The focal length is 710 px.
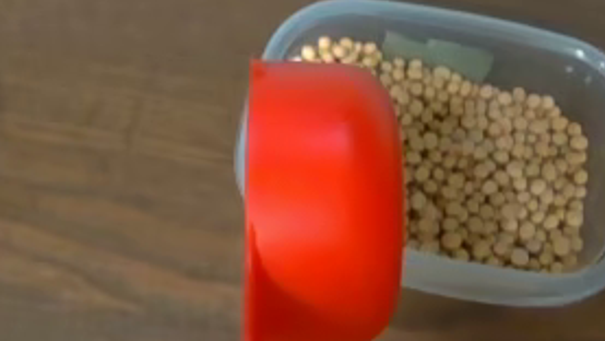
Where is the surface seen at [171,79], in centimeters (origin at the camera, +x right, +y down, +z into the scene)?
(-7.0, -4.7, 37.6)

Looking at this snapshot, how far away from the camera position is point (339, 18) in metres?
0.312

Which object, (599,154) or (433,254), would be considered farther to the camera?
(599,154)

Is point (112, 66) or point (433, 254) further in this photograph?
point (112, 66)

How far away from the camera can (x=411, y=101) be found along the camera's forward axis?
317mm

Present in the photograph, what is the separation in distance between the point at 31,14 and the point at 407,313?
257mm

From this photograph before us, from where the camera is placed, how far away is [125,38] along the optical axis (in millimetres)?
385

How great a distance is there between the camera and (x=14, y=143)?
35.4 centimetres

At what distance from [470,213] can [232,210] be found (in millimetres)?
114

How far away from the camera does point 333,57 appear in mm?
317

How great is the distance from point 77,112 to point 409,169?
0.175 meters

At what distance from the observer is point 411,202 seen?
0.293 m

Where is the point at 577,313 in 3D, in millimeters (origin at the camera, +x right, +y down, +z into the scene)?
(129, 68, 340)

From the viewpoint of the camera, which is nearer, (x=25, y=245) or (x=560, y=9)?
(x=25, y=245)

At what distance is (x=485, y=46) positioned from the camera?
317 millimetres

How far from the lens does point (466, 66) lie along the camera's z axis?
0.324m

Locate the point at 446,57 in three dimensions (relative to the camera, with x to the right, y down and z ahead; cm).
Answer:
(6.2, -4.9, 32.3)

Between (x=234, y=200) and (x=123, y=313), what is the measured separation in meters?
0.077

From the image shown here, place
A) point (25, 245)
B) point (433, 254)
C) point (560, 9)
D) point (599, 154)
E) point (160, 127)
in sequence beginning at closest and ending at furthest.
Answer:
point (433, 254), point (599, 154), point (25, 245), point (160, 127), point (560, 9)

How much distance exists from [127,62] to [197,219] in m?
0.098

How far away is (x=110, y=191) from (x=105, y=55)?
0.260 feet

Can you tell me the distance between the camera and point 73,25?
386mm

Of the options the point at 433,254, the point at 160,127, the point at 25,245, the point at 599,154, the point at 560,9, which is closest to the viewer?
the point at 433,254
